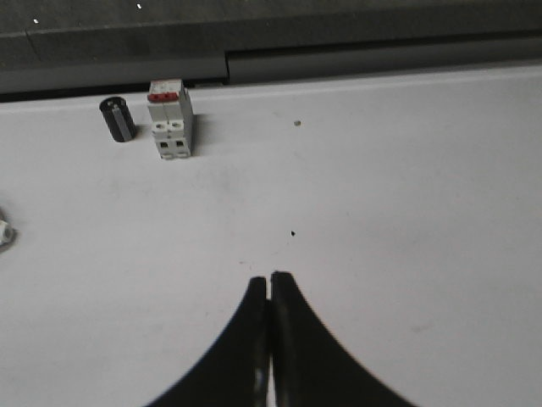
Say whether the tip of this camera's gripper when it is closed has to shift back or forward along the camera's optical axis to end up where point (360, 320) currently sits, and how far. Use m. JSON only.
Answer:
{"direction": "forward", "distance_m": 0.231}

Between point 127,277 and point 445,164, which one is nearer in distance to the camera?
point 127,277

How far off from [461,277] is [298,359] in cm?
33.9

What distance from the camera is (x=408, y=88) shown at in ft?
1.803

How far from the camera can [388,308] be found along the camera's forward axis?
0.352m

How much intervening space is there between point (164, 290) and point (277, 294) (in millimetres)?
298

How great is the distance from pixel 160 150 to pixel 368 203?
238 mm

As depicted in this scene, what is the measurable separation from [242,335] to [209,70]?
524mm

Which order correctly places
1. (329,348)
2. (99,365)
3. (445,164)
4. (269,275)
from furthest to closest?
(445,164)
(269,275)
(99,365)
(329,348)

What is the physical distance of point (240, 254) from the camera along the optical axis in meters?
0.395

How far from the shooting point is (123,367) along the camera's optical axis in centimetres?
33.2

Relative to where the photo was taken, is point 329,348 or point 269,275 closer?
point 329,348

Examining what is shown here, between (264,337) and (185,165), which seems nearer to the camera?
(264,337)

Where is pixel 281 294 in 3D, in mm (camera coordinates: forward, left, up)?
(99, -3, -24)

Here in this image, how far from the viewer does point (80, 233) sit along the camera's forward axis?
422 mm

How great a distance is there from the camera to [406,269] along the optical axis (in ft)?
1.233

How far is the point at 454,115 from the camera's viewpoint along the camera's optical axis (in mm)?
510

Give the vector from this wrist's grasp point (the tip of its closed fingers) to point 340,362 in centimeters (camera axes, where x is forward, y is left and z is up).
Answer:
(-4.5, -0.9, 0.3)

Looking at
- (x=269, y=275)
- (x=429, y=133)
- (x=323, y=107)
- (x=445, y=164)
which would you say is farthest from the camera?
(x=323, y=107)

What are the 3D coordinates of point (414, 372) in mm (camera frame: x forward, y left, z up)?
(317, -110, -135)

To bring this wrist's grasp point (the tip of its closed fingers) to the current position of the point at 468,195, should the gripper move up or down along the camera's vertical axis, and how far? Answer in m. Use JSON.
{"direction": "up", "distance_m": 0.030}

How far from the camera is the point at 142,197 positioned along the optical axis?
449 millimetres

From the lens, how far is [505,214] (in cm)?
41.0

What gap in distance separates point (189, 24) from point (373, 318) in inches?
15.01

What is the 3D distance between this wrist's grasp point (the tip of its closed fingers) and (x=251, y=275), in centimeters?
26.7

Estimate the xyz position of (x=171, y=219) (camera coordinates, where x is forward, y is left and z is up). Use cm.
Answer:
(42.8, 9.9, -2.6)

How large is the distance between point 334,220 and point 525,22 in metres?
0.356
